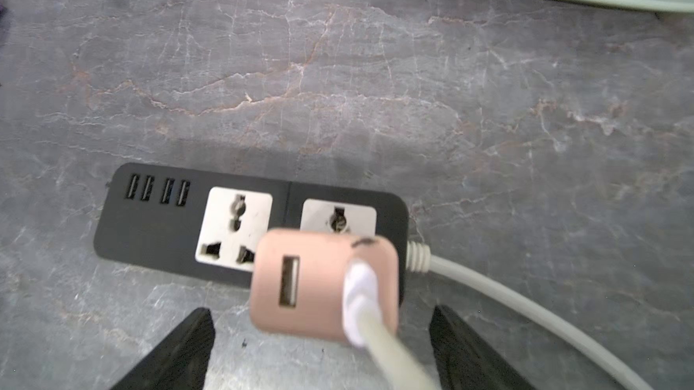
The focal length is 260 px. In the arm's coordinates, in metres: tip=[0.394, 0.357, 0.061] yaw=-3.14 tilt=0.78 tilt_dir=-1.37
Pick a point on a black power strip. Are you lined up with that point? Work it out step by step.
Black power strip: at (158, 227)
Where the gripper would land if it went straight down: (325, 318)
Error right in the picture ≈ -0.089 m
Error up in the picture ≈ 0.032 m
Picture right, in the arm's axes = (cos(yaw), sin(yaw)) = (cos(-3.14), sin(-3.14)) = (-1.000, -0.002)
Picture up, in the arm's axes = (-sin(yaw), cos(yaw)) = (0.002, -1.000)
Move = error right * picture right + error up * picture up = -0.089 * (-1.000, -0.002) + 0.032 * (0.002, -1.000) = (0.089, -0.032) m
Target = tip + move = (0.394, 0.357) + (0.089, -0.032) = (0.483, 0.325) m
Distance to move = sqrt(0.089^2 + (-0.032)^2) = 0.095 m
Lined up (within 0.02 m)? 0.095 >= 0.02, so no
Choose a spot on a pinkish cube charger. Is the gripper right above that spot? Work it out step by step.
Pinkish cube charger: at (323, 284)
Where the gripper would land if it went straight down: (325, 318)
Error right in the picture ≈ 0.005 m
Error up in the picture ≈ 0.013 m
Picture right, in the arm's axes = (cos(yaw), sin(yaw)) = (cos(-3.14), sin(-3.14)) = (-1.000, -0.002)
Picture up, in the arm's axes = (-sin(yaw), cos(yaw)) = (0.002, -1.000)
Move = error right * picture right + error up * picture up = 0.005 * (-1.000, -0.002) + 0.013 * (0.002, -1.000) = (-0.005, -0.013) m
Target = tip + move = (0.394, 0.357) + (-0.005, -0.013) = (0.389, 0.344) m
Distance to move = sqrt((-0.005)^2 + (-0.013)^2) = 0.014 m
Lined up (within 0.02 m)? 0.014 < 0.02, so yes
